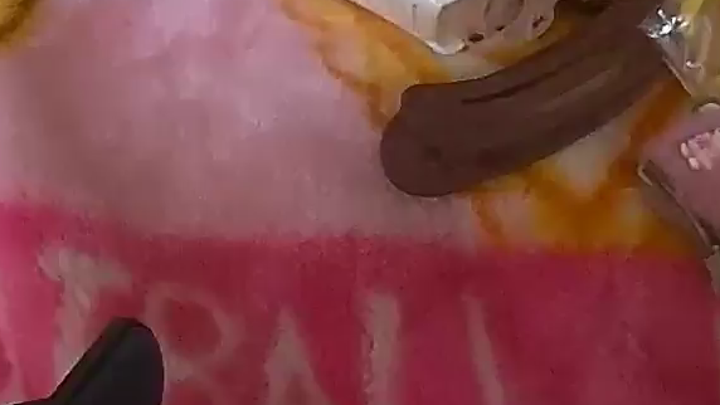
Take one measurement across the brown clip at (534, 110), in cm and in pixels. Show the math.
Physical size ≈ 3.2 cm
Opposite edges: (511, 61), (556, 154)
Size in pixels = √((556 - 511)² + (154 - 61)²) = 103 px
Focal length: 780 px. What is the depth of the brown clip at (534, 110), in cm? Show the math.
Distance from the camera = focal length · physical size / size in pixels = 780 · 3.2 / 103 = 24.2 cm
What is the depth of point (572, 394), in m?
0.192
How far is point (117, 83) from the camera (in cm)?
22.7
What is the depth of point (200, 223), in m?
0.204
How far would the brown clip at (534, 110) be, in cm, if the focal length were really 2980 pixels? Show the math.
Distance from the camera = focal length · physical size / size in pixels = 2980 · 3.2 / 103 = 92.6 cm
